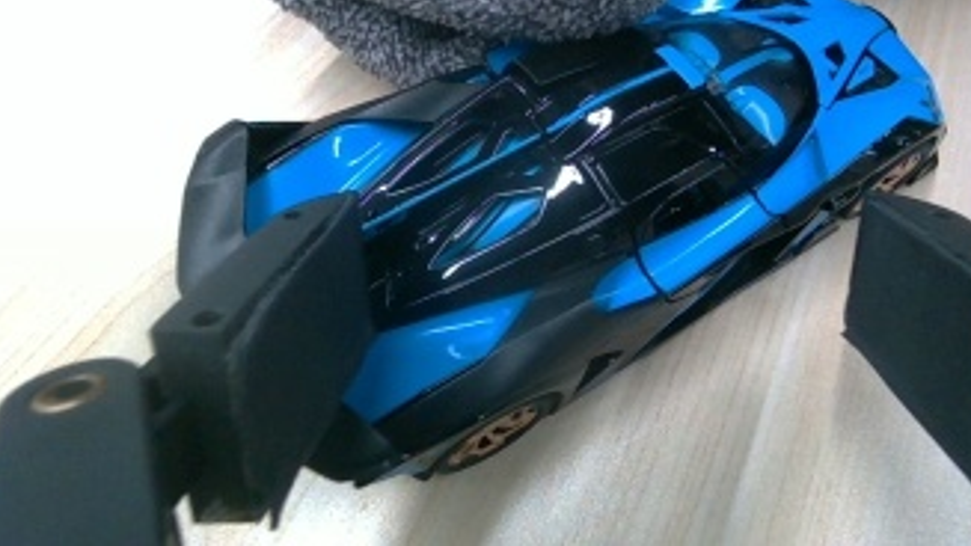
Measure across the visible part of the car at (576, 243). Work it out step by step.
True span ≈ 6.5 cm
Edge pixels: (508, 49), (620, 366)
Span in pixels = √((620 − 508)² + (366 − 49)²) = 336 px
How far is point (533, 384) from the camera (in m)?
0.100
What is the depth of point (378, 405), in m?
0.090
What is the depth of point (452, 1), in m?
0.125
